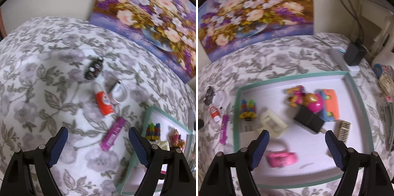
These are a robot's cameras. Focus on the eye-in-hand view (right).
Operator: I need the actual distance from the tray near 360,108 to the black charger block near 308,119, not the on-screen one. Answer in centimetres.
Robot: As the crow flies, the tray near 360,108 to the black charger block near 308,119 is 13.6 centimetres.
Operator: how far away is point 284,108 from the pink block near 282,158
Answer in centimetres.
Robot: Going straight from the pink block near 282,158 to point 284,108 covers 10.7 centimetres.
Operator: For the log: distance between point 334,118 and the gold patterned bar near 343,131? Answer in centimetres.
Robot: Taking depth into account, point 334,118 and the gold patterned bar near 343,131 are 3.3 centimetres apart.
Operator: Measure the straight-line distance from point 285,143 to point 369,110. Answer in centimetres.
Robot: The Euclidean distance from point 285,143 to point 369,110 measures 23.1 centimetres.
Operator: Estimate how far from the lens the gold patterned bar near 343,131 is. Answer in centimetres.
Robot: In camera coordinates, the gold patterned bar near 343,131 has a depth of 15.9 centimetres.
Operator: Nearer to camera: the tray near 360,108, or the pink block near 282,158?
Robot: The tray near 360,108 and the pink block near 282,158 differ in depth, and the closer of them is the pink block.
Operator: How far back from the lens is the black charger block near 308,119? Answer in centimetres.
Robot: From where the picture was taken, the black charger block near 308,119 is about 15.1 centimetres away.
Operator: what is distance of point 284,108 to the camera
Answer in centimetres.
Robot: The camera depth at point 284,108 is 20.4 centimetres.
